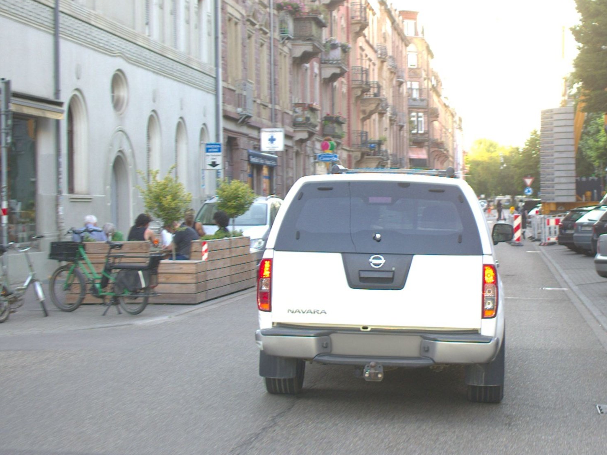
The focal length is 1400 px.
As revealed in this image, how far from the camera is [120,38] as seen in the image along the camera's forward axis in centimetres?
3058

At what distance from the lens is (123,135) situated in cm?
3084

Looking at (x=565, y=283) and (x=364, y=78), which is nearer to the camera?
(x=565, y=283)

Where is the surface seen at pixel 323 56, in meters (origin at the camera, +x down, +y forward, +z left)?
(-7.21, 59.35, -0.87)

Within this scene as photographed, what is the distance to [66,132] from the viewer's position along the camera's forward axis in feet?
88.0

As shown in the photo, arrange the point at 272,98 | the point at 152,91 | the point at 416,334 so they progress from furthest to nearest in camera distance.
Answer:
the point at 272,98, the point at 152,91, the point at 416,334

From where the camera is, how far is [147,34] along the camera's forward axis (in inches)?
1288

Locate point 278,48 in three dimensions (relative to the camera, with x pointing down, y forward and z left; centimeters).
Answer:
(-651, 5131, 91)

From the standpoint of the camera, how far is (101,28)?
95.7ft

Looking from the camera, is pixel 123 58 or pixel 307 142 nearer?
pixel 123 58

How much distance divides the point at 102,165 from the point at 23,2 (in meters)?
5.49

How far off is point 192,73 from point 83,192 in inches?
407

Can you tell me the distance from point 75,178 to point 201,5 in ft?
41.1

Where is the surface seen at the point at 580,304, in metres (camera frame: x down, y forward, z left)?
(1.17, 21.38, -4.23)

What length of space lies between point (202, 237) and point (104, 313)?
14.2 ft

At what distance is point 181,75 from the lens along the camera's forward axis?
3619cm

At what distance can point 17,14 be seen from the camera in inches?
955

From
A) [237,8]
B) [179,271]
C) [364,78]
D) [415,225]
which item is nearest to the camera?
[415,225]

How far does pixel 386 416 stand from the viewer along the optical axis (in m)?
10.1

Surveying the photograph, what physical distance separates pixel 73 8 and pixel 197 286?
9.03m

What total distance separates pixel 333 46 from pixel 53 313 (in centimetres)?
4146

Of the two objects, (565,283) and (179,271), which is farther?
(565,283)

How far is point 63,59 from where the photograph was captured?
87.7ft
